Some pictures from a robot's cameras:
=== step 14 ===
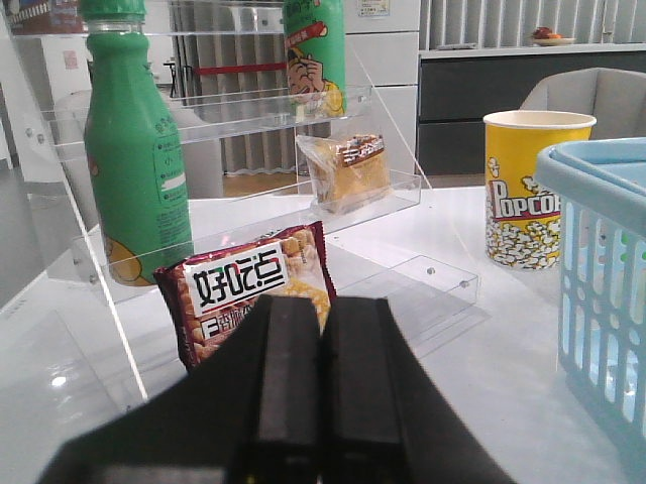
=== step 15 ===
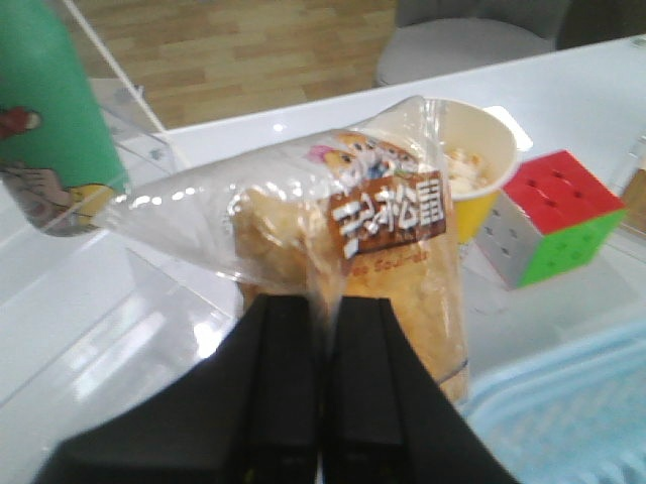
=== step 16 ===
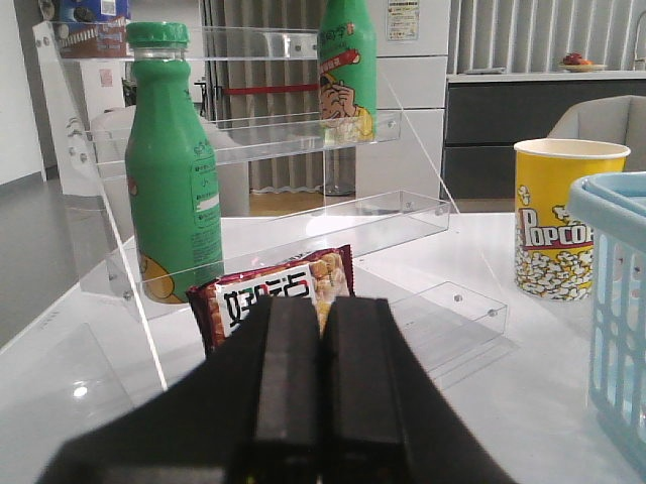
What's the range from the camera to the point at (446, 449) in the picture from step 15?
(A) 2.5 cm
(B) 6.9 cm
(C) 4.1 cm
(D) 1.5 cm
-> B
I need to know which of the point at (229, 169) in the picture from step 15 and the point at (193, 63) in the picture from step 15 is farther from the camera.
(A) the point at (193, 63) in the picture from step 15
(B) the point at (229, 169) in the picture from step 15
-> A
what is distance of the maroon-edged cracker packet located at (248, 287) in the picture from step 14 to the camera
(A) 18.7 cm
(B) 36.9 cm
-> B
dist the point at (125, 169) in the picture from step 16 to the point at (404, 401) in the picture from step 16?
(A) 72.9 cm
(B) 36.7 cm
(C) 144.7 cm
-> B
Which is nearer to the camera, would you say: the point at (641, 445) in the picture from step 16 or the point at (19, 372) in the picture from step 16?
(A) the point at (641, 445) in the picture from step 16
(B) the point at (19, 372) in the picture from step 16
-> A
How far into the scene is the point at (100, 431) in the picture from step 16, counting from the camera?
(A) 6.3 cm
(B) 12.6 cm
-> A
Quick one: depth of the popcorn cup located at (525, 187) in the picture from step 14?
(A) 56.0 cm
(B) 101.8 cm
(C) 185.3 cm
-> A
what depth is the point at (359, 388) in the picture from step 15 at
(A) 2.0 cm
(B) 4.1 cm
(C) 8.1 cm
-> C
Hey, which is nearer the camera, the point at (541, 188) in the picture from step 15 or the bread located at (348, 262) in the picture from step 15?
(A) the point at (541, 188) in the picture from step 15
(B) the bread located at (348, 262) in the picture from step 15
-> B
